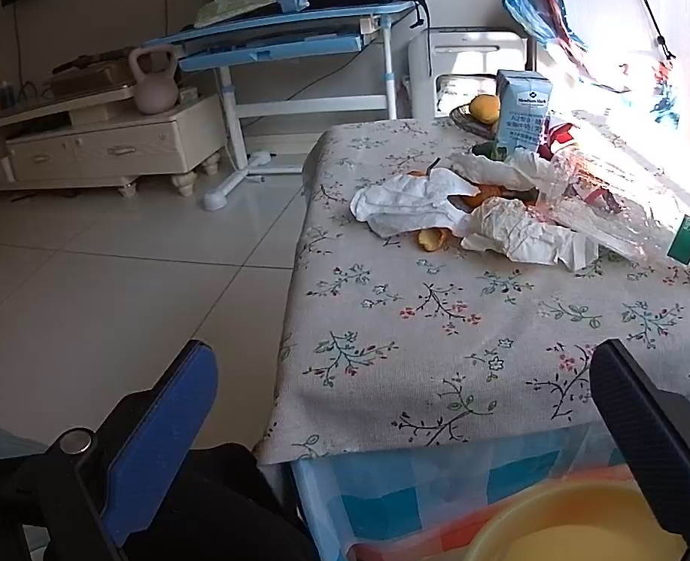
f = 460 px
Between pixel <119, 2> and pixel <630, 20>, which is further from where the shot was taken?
pixel <119, 2>
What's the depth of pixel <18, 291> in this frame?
49.4 inches
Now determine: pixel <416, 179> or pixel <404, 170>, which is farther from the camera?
pixel <404, 170>
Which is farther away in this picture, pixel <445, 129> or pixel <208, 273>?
pixel <208, 273>
